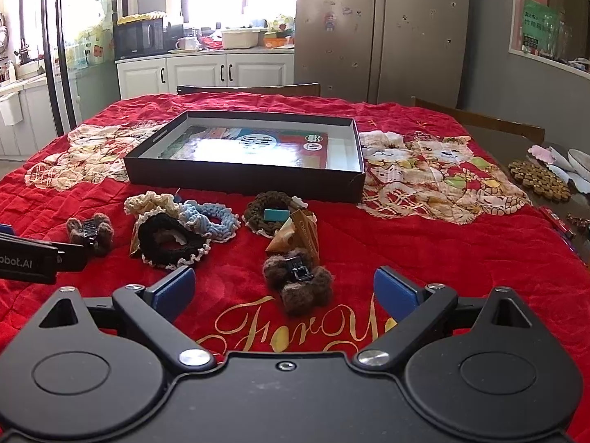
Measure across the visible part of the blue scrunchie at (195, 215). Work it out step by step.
Physical size ≈ 6.2 cm
Edge pixels: (181, 205), (235, 230)
Apparent size = √((235 − 181)² + (230 − 205)²) = 60 px
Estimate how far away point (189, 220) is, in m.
0.288
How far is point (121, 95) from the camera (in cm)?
203.6
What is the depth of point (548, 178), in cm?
45.2
